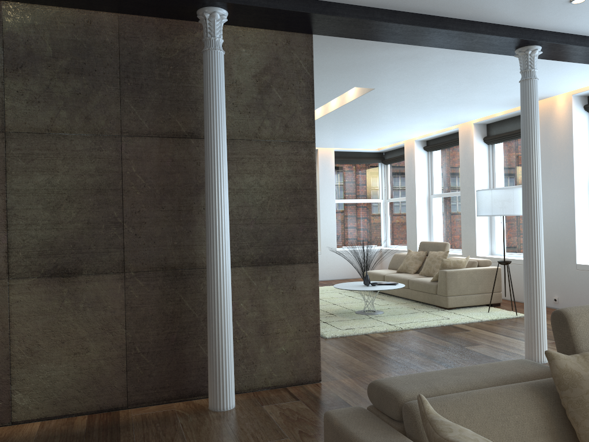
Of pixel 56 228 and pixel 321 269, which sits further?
pixel 321 269

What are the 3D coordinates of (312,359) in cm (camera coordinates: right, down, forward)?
(15, 115, 423)

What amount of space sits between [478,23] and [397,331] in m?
3.51

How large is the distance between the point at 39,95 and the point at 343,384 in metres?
3.17

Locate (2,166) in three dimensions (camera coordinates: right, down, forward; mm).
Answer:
(-1993, -375, 3483)

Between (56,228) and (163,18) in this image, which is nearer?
(56,228)

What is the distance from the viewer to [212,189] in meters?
3.67

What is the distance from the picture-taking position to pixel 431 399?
184cm

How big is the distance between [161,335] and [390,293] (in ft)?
18.8

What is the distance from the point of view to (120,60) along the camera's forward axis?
3.75 m

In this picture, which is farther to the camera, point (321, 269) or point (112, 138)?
point (321, 269)

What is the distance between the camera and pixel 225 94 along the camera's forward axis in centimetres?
401

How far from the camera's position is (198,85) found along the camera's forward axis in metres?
3.94

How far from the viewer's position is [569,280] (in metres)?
7.13

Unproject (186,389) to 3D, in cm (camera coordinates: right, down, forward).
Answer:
(-83, 128, 388)

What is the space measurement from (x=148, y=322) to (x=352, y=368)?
1.91 metres

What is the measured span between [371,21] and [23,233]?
3.01 metres

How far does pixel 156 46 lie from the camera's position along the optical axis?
12.6 feet

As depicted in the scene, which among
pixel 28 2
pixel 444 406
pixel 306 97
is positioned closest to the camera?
pixel 444 406

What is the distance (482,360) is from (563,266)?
324 cm

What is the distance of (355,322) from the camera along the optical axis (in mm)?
6640

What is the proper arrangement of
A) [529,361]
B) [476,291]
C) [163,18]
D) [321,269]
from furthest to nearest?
[321,269] > [476,291] > [163,18] > [529,361]

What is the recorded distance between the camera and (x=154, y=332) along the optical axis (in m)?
3.81
